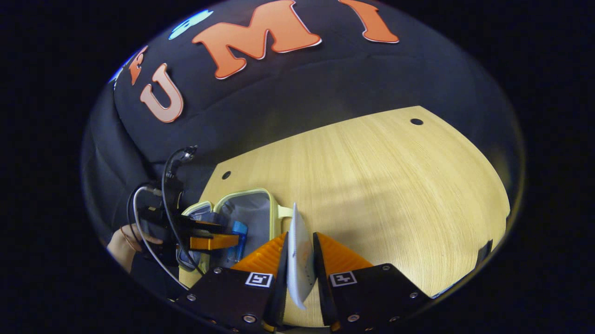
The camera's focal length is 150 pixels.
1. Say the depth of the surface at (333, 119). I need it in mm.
about 576mm
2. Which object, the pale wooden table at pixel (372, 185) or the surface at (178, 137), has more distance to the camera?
the surface at (178, 137)
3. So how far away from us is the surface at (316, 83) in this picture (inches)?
about 16.9in
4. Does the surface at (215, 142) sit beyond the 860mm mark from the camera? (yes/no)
no
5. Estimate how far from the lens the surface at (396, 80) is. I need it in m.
about 0.388m
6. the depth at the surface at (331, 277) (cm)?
about 6.3cm
